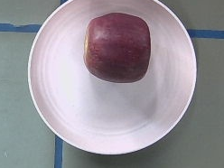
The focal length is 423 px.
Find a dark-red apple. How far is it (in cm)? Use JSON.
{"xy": [117, 48], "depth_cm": 43.2}
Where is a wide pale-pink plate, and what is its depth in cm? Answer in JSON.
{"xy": [75, 118], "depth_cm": 52.0}
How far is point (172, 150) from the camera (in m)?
0.537
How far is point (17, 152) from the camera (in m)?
0.536
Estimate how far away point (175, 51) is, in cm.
50.2
